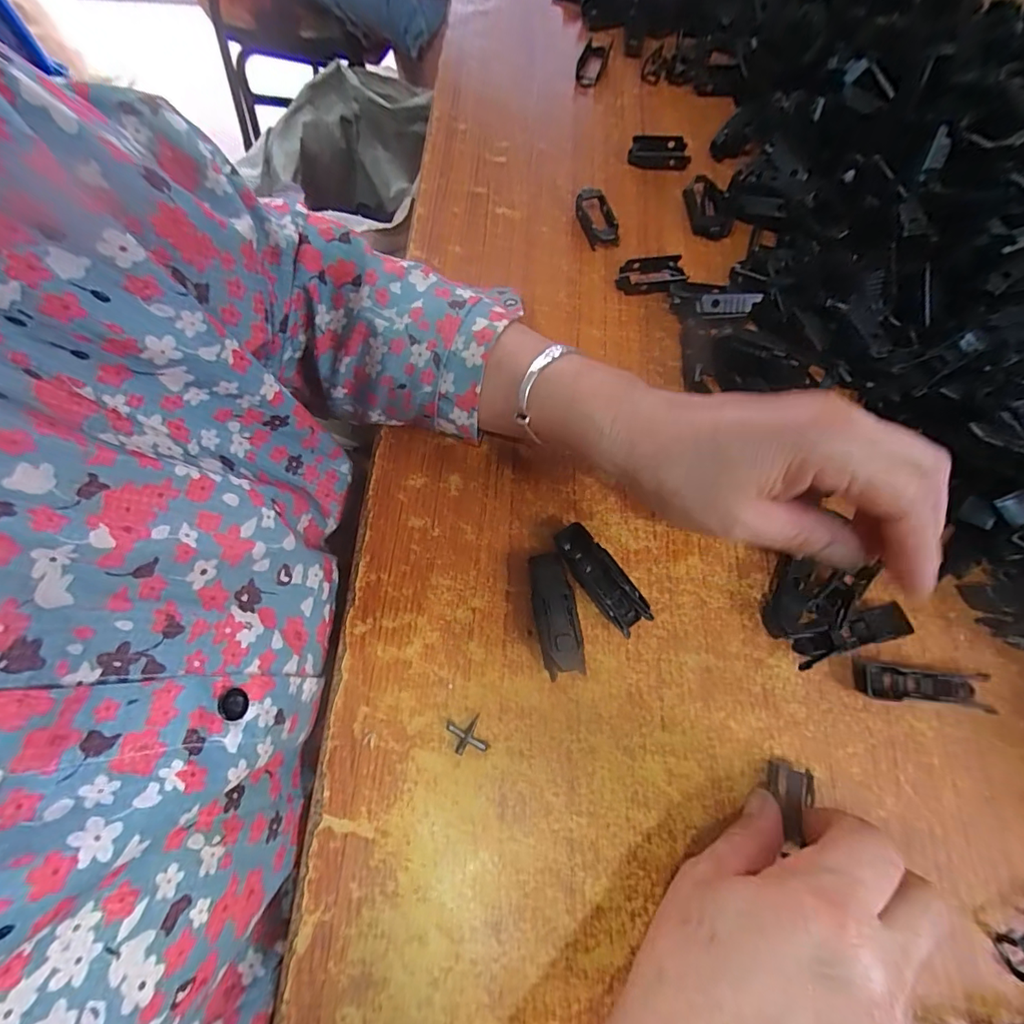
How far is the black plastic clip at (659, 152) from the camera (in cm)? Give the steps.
Opposite edges: (627, 154), (691, 157)
True span ≈ 5.1 cm
Span in pixels = √((691 − 627)² + (157 − 154)²) = 64 px
Focal length ≈ 490 px
Distance from the camera = focal length × true span / span in pixels = 490 × 5.1 / 64 = 39.0 cm
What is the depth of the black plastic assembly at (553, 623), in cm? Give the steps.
Opposite edges: (542, 553), (565, 673)
True span ≈ 6.8 cm
Span in pixels = √((565 − 542)² + (673 − 553)²) = 122 px
Distance from the camera = focal length × true span / span in pixels = 490 × 6.8 / 122 = 27.3 cm
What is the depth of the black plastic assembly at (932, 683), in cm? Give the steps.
Opposite edges: (854, 689), (991, 706)
True span ≈ 7.4 cm
Span in pixels = √((991 − 854)² + (706 − 689)²) = 138 px
Distance from the camera = focal length × true span / span in pixels = 490 × 7.4 / 138 = 26.3 cm
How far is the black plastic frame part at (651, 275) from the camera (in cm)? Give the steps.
Opposite edges: (614, 282), (687, 275)
True span ≈ 5.3 cm
Span in pixels = √((687 − 614)² + (282 − 275)²) = 73 px
Distance from the camera = focal length × true span / span in pixels = 490 × 5.3 / 73 = 35.6 cm
